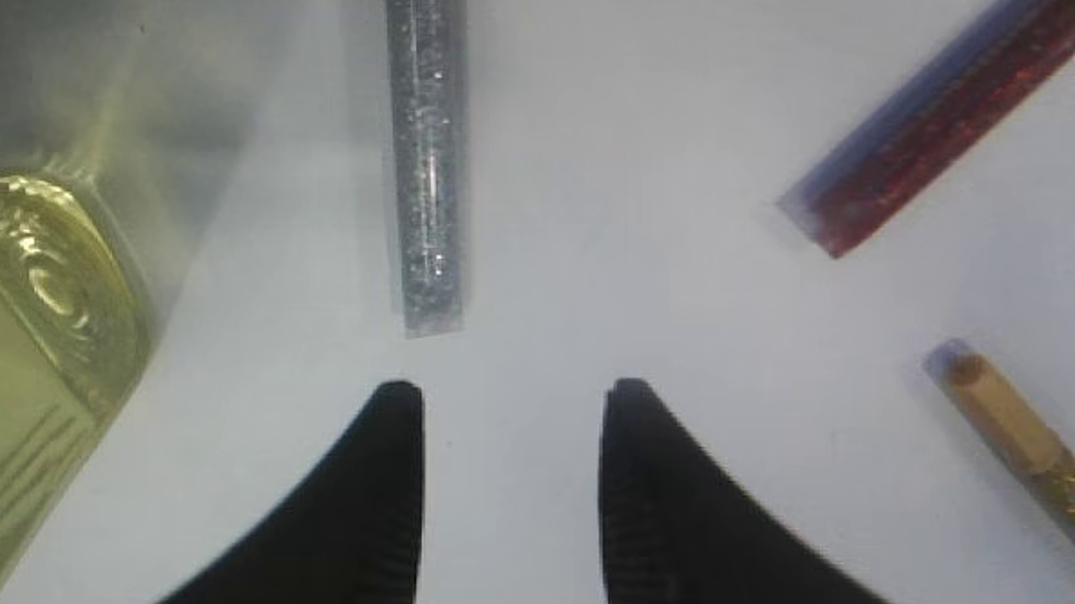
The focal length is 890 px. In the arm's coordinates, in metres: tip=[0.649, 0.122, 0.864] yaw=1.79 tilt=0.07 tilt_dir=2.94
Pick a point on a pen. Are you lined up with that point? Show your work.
Pen: at (420, 131)
Spot straight below the gripper: (496, 225)
Offset right in the image ≈ -0.018 m
Offset up in the image ≈ 0.022 m
Image right, in the arm's axes = (cos(yaw), sin(yaw)) = (cos(1.79), sin(1.79)) = (-0.217, 0.976)
Image up, in the arm's axes = (-sin(yaw), cos(yaw)) = (-0.976, -0.217)
Move = offset right * image right + offset up * image up = -0.018 * (-0.217, 0.976) + 0.022 * (-0.976, -0.217) = (-0.018, -0.022) m
New position = tip + move = (0.649, 0.122) + (-0.018, -0.022) = (0.631, 0.100) m
Length of the move = sqrt((-0.018)^2 + (-0.022)^2) = 0.028 m
Lined up (within 0.02 m)? 0.028 >= 0.02, so no
